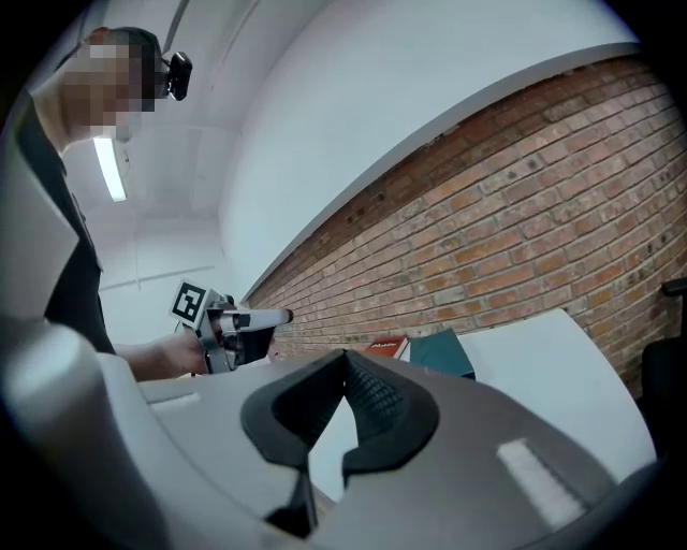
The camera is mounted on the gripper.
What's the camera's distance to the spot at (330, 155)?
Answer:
I'd estimate 59.0 centimeters.
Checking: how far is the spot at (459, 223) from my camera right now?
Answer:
It's about 46.1 centimeters away.
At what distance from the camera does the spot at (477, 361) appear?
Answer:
Looks like 34.6 centimeters.
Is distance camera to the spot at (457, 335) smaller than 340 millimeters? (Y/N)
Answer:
N
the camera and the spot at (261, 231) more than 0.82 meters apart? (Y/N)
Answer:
Y
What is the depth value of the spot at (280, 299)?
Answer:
Roughly 143.1 centimeters from the viewpoint.
